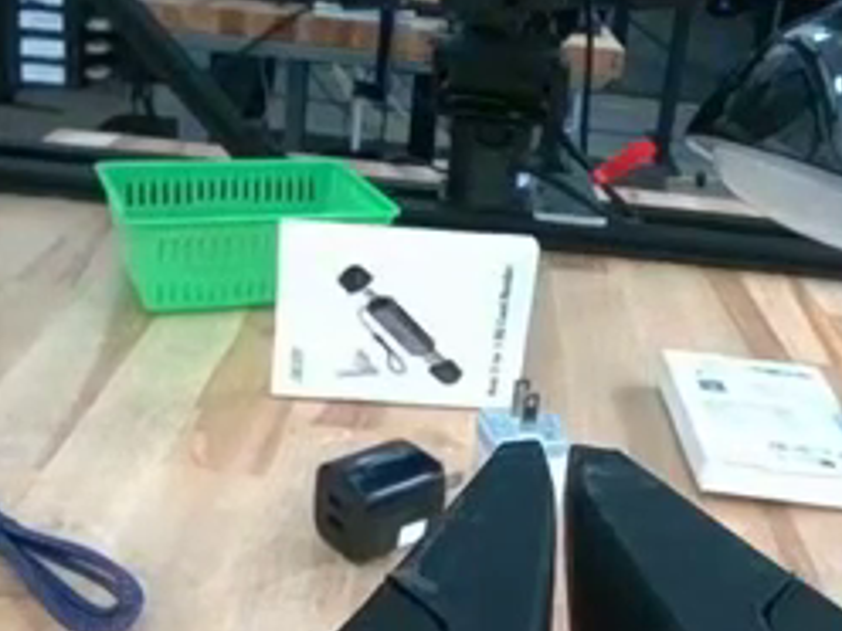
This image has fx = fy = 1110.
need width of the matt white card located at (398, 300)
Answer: Somewhere near 0.116 m.
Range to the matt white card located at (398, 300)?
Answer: Its depth is about 0.504 m.
